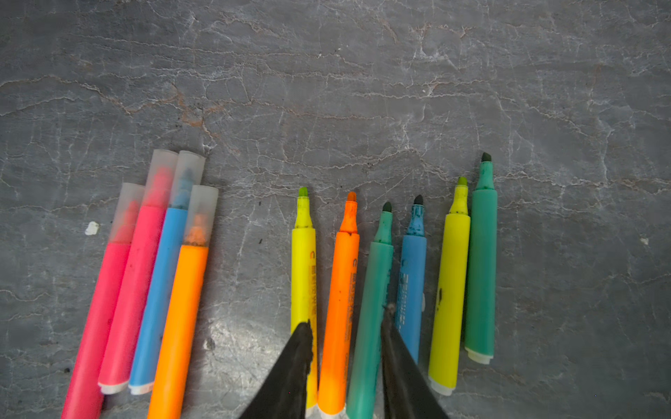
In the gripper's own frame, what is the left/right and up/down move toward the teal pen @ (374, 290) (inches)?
Go 0.8 in right and 0.8 in down.
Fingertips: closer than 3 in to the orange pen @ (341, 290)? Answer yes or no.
Yes.
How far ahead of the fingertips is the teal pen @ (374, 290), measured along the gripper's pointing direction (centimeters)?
The teal pen @ (374, 290) is 4.2 cm ahead.
